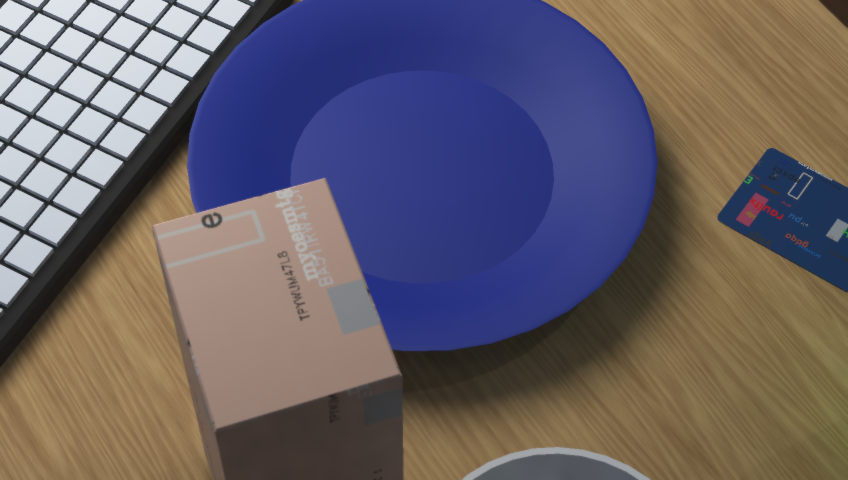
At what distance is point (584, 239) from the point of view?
77.5 centimetres

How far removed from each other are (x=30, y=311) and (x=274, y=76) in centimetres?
17.2

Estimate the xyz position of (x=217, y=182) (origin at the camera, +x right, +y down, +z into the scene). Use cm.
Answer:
(-9.8, -2.7, 78.7)

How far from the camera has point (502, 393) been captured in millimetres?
745

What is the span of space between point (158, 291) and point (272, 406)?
0.819ft

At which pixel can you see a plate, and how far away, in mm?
(440, 153), 815 mm

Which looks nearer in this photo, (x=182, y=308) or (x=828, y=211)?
(x=182, y=308)

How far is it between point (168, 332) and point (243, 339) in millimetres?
218

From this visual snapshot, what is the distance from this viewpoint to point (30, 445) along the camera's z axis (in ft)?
2.395

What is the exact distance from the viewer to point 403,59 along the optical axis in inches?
33.29

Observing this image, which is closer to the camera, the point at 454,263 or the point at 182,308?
the point at 182,308

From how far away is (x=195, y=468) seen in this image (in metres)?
0.724

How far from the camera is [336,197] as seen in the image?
2.625 feet

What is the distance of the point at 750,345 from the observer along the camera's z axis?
0.760m

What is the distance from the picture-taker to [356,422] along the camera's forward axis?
561 mm

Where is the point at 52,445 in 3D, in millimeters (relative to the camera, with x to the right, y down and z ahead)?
(-164, 91, 730)

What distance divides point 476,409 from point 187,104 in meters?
0.215
